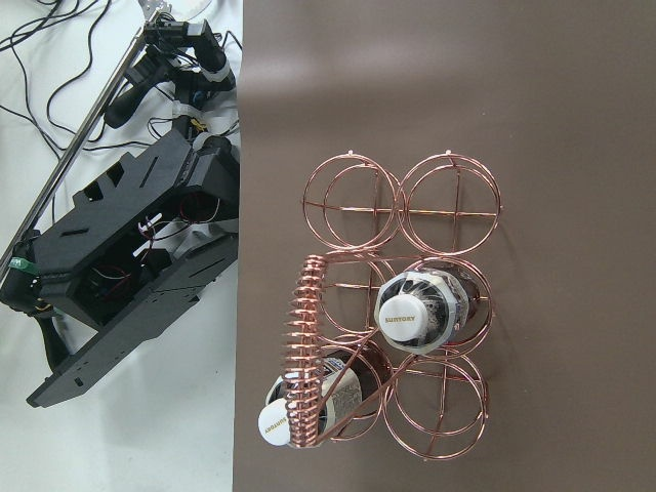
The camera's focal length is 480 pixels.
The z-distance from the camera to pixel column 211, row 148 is 65.5 centimetres.
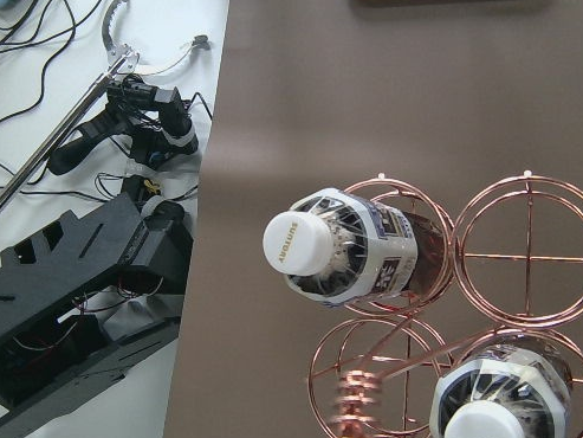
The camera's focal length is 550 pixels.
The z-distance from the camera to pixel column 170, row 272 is 63.0 centimetres.
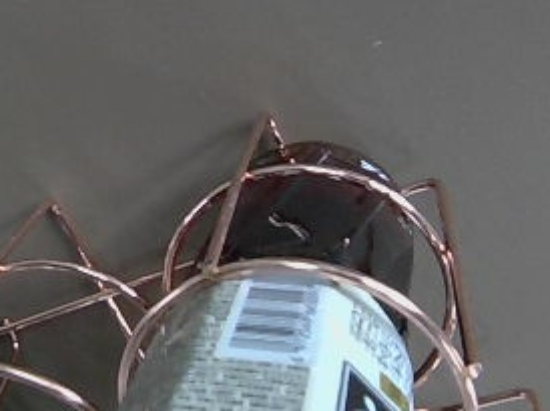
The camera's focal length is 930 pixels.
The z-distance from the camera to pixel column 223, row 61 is 31.4 centimetres.
